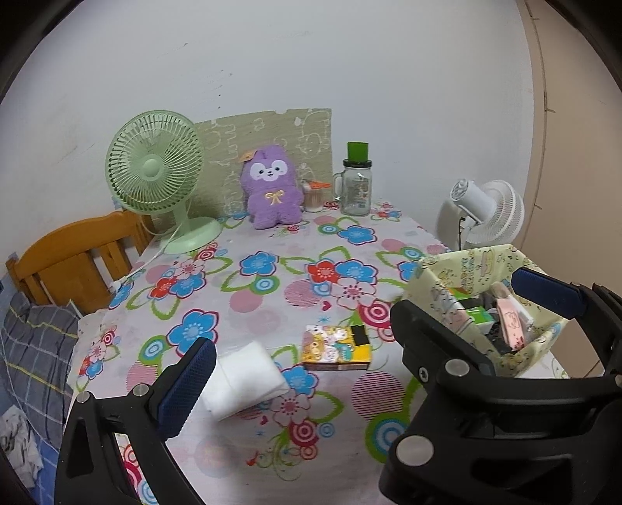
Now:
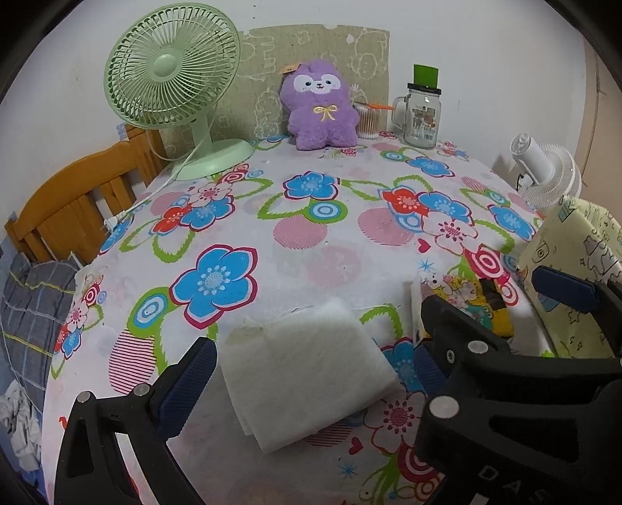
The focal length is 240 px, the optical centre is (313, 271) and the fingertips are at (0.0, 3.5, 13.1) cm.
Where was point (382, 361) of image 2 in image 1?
[279, 376]
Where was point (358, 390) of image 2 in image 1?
[262, 388]
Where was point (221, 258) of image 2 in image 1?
[197, 318]
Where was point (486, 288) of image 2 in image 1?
[356, 332]
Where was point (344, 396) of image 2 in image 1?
[254, 391]
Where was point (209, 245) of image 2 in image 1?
[190, 309]
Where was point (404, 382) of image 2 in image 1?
[294, 388]
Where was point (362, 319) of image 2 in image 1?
[275, 353]
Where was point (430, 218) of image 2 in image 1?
[339, 284]
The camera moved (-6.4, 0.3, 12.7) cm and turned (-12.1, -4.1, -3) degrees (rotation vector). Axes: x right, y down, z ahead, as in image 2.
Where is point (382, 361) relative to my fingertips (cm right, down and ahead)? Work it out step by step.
Match in image 1: (279, 376)
Lens distortion: too large to triangulate
Depth ≈ 12.6 cm
Right of the camera ≈ 3.9 cm
Down from the camera ≈ 5.1 cm
Offset = (right, down, depth) − fingertips = (3.9, 5.1, 12.6) − (0.0, 3.5, 13.1) = (3.9, 1.6, -0.5) cm
Between the fingers? maybe
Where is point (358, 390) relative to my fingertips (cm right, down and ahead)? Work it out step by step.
Match in image 1: (262, 388)
Lens distortion: too large to triangulate
Depth ≈ 11.4 cm
Right of the camera ≈ 2.4 cm
Down from the camera ≈ 6.3 cm
Offset = (right, down, depth) − fingertips = (2.4, 6.3, 11.4) − (0.0, 3.5, 13.1) = (2.4, 2.8, -1.7) cm
Between the fingers? no
